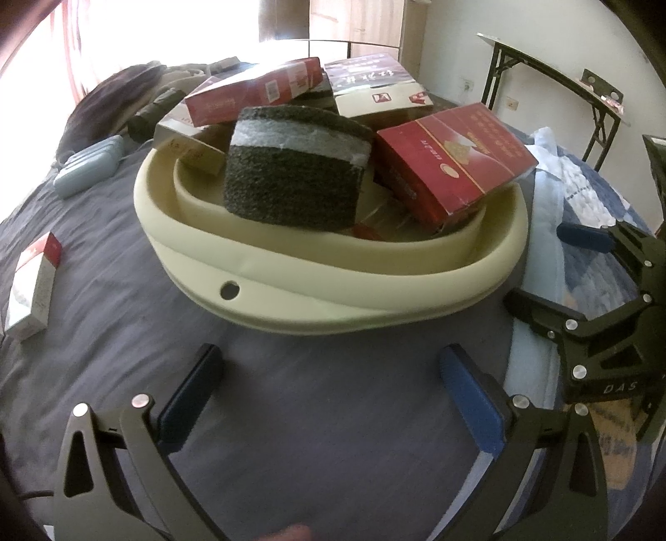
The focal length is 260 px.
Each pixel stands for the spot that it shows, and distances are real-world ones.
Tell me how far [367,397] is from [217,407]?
0.074 meters

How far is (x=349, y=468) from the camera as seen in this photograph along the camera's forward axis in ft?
0.306

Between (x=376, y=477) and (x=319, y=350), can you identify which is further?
(x=319, y=350)

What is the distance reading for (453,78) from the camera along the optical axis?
4.456 ft

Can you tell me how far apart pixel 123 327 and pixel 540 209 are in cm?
38.1

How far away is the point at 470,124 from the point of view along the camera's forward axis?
0.102 m

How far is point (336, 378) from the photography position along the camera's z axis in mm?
118

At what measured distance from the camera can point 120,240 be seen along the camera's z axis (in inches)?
5.80

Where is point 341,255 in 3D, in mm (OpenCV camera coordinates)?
(4, -7, 90)

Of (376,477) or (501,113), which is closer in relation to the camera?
(376,477)

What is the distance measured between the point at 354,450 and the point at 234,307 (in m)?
0.085

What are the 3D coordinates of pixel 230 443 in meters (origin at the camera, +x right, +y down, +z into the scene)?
(-0.047, 0.079, 0.096)

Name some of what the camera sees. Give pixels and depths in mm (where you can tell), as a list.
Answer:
- cream plastic basin [291,271]: 73 mm
- blue-grey case [89,166]
- dark-and-white box [298,170]
- small red-and-white box [33,291]
- longer red box [254,94]
- large red carton [453,162]: 95 mm

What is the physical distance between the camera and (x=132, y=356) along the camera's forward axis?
110 mm

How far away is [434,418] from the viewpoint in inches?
4.21

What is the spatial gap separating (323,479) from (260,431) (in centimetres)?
3.7

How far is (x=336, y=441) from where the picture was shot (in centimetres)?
10.1

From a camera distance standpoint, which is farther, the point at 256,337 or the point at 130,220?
the point at 130,220
